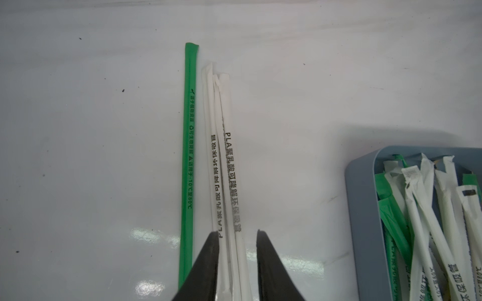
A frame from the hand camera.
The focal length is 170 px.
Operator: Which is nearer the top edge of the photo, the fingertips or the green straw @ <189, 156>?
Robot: The green straw @ <189, 156> is closer to the top edge than the fingertips.
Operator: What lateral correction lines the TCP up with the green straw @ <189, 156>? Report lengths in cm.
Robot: Something like 4.9cm left.
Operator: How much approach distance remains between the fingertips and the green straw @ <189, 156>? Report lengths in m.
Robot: Looks like 0.083m.
